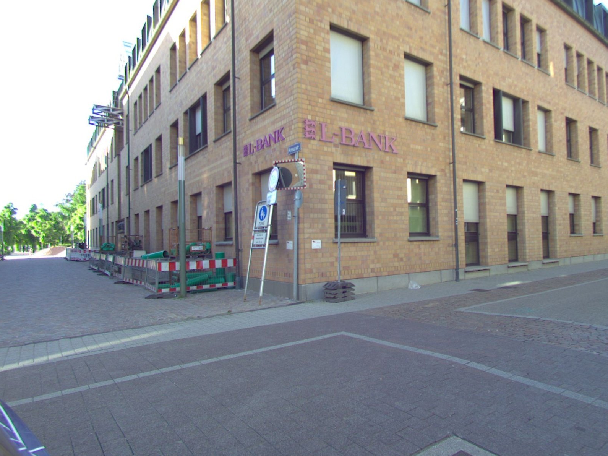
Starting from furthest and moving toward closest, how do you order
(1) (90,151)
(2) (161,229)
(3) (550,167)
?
(1) (90,151) > (2) (161,229) > (3) (550,167)

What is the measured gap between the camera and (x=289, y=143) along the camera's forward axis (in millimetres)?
9924

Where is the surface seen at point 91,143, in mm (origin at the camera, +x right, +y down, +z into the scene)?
(-27319, -10593, 49173)

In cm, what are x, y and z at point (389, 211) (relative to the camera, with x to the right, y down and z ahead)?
(254, -47, 1136)

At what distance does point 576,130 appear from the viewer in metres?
19.8

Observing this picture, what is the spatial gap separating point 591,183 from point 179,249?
2143 cm

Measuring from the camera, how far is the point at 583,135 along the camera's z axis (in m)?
20.1

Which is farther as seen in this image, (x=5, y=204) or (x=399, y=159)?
(x=5, y=204)

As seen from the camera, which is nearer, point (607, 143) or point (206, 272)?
point (206, 272)

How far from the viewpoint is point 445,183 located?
42.6 ft

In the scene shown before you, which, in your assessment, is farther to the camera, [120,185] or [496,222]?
[120,185]

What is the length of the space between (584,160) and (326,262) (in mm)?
17959

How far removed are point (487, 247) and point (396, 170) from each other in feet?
18.4

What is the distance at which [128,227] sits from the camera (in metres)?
27.0

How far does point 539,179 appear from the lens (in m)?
17.0

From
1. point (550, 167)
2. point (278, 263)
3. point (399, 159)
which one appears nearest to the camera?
point (278, 263)

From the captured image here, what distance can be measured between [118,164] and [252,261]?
25744 mm

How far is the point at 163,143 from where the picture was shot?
2017 centimetres

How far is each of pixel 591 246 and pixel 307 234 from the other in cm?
1847

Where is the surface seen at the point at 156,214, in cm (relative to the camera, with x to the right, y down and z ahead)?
(-832, -77, 2162)

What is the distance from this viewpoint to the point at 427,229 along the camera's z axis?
42.3 feet

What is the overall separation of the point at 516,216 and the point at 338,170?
990 cm

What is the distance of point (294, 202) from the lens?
9.73 m
